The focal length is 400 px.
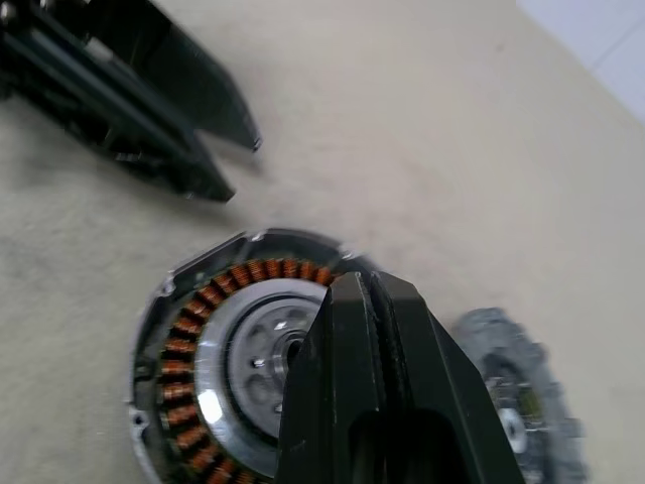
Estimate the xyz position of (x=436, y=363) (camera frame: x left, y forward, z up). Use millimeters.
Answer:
(-19, 63, -19)

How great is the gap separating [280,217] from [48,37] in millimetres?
98

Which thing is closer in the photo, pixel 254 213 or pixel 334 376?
pixel 334 376

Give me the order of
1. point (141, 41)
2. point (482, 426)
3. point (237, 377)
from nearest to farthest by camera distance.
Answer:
point (482, 426), point (237, 377), point (141, 41)

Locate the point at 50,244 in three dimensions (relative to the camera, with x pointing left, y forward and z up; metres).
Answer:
(0.090, 0.133, -0.001)

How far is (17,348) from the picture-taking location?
4.55 inches

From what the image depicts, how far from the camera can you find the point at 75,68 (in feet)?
0.38

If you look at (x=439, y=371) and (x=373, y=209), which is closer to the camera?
(x=439, y=371)

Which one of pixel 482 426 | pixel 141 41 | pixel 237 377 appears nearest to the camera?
pixel 482 426

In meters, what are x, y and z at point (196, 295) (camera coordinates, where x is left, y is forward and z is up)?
(0.036, 0.119, -0.016)

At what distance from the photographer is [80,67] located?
0.12 m

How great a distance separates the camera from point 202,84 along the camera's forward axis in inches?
6.56

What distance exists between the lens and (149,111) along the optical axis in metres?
0.13

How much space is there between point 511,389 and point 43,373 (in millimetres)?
156

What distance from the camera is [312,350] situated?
0.223 feet

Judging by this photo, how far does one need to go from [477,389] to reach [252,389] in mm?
64

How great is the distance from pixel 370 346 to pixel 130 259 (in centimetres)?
10.7

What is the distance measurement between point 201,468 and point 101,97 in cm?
10.8

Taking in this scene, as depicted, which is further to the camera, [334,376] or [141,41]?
[141,41]

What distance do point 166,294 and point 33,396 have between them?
46 mm

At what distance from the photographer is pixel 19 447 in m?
0.10

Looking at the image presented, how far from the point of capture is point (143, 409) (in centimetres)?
10.2

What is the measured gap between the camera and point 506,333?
16.5 cm
